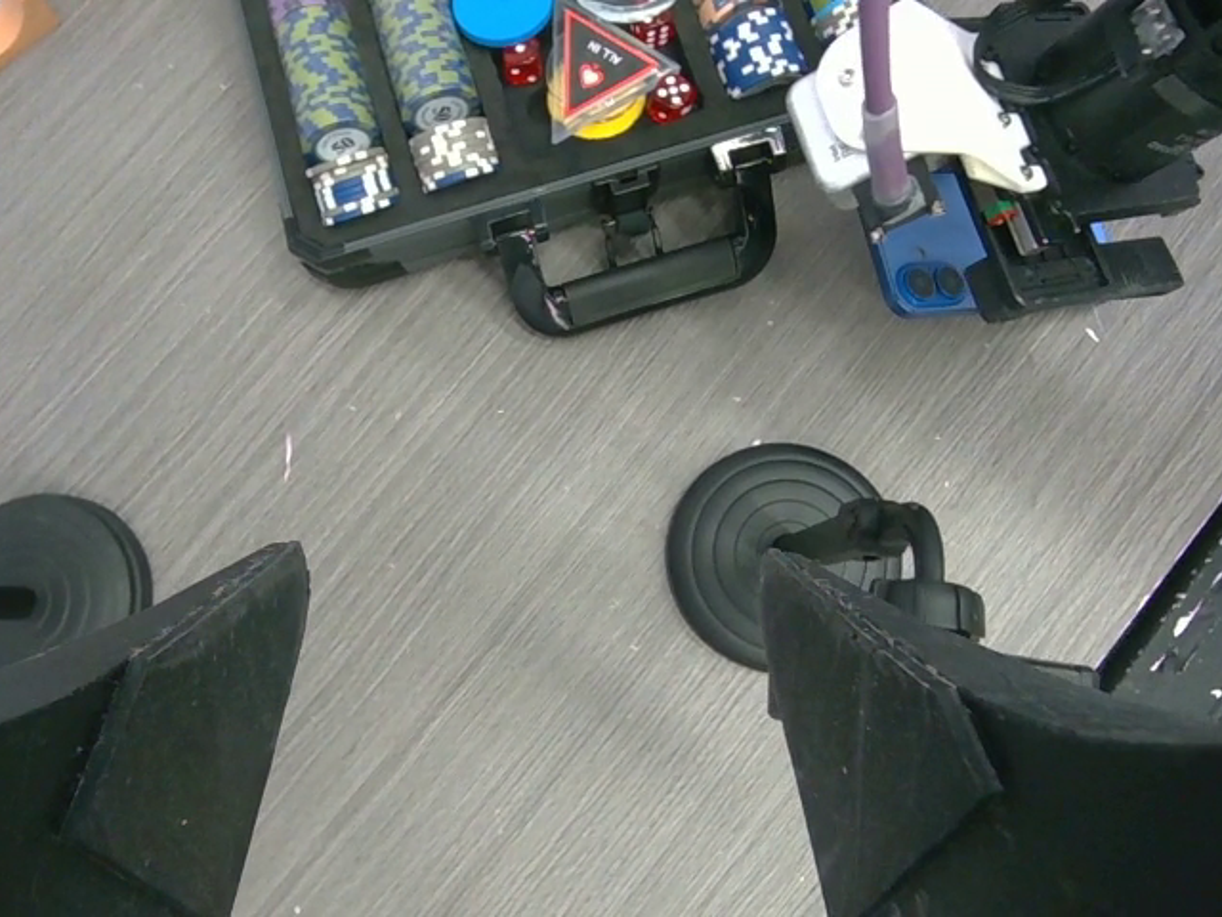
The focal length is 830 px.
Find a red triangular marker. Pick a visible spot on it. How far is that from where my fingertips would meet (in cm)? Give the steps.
Where the fingertips would meet: at (526, 563), depth ≈ 14.9 cm
Red triangular marker: at (598, 58), depth ≈ 40.4 cm
Forward = object depth - fingertip depth = 40.4 - 14.9 = 25.5 cm
Right of the fingertips ≈ 3.0 cm
Down from the fingertips ≈ -21.6 cm
Total distance = √(forward² + right² + down²) = √(25.5² + 3.0² + (-21.6)²) = 33.6 cm
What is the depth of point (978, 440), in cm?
41.7
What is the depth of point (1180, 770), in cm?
5.1
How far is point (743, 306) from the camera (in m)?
0.436
